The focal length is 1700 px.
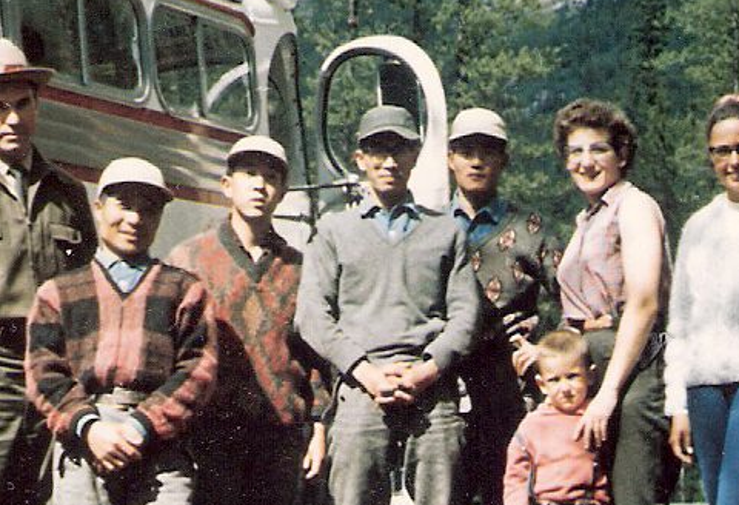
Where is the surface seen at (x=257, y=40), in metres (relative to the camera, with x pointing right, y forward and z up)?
(-0.64, 9.94, 1.22)

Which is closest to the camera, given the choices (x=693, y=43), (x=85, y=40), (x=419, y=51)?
(x=85, y=40)

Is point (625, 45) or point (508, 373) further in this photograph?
point (625, 45)

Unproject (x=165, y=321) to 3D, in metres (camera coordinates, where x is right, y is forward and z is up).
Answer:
(-0.65, 5.45, -0.22)

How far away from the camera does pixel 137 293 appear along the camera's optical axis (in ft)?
17.9

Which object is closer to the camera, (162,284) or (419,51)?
(162,284)

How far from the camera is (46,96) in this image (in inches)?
297

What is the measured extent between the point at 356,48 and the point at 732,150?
17.1 feet

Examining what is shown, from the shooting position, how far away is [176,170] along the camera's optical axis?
29.0ft

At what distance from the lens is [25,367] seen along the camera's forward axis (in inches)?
221

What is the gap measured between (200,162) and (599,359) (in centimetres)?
395

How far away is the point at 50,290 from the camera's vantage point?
217 inches

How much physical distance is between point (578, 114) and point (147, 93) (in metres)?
3.35

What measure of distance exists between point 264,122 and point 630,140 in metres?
4.52

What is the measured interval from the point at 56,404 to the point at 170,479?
0.43m

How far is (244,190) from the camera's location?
6108 mm

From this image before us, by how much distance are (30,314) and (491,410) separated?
1619 mm

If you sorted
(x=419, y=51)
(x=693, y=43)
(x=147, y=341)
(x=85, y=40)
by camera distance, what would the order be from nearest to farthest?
1. (x=147, y=341)
2. (x=85, y=40)
3. (x=419, y=51)
4. (x=693, y=43)

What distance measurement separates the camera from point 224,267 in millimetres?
6140

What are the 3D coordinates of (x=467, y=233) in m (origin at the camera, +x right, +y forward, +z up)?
(0.35, 6.12, 0.07)

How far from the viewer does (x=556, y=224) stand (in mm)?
8474

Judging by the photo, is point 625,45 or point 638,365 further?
point 625,45

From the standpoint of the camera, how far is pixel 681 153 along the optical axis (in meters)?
28.4
